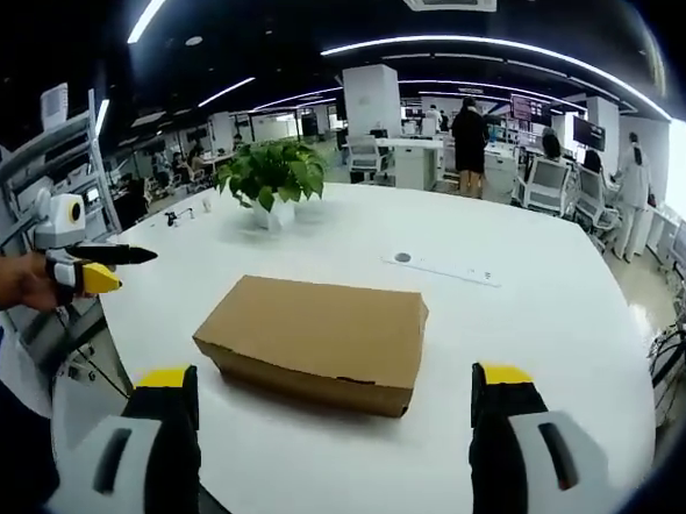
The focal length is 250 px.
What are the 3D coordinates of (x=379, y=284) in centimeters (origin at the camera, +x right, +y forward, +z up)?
(7.7, 50.9, -5.7)

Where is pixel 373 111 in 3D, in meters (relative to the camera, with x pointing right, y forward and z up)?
(0.732, 4.851, 3.325)

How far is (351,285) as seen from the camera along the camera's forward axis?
51.4 centimetres

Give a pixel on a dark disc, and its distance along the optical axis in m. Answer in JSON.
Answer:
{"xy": [402, 258], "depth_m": 0.587}

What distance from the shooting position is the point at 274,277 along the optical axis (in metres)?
0.566

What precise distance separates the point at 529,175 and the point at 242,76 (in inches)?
223.09

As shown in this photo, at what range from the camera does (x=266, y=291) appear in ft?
1.214

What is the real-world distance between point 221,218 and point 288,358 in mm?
931

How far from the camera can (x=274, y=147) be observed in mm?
661

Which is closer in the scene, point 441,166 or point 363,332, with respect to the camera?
point 363,332

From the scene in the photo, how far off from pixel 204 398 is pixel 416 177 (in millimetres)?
3282

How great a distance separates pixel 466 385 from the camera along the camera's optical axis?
0.283 m

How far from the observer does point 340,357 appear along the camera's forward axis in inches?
10.10

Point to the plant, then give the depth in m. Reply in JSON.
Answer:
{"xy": [271, 178], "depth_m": 0.684}

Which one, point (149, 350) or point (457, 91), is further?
point (457, 91)

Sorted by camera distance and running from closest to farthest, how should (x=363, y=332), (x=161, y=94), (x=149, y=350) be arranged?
(x=363, y=332) → (x=149, y=350) → (x=161, y=94)

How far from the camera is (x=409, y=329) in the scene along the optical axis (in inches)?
11.03

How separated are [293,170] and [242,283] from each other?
410 mm

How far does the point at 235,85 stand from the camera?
437.7 cm
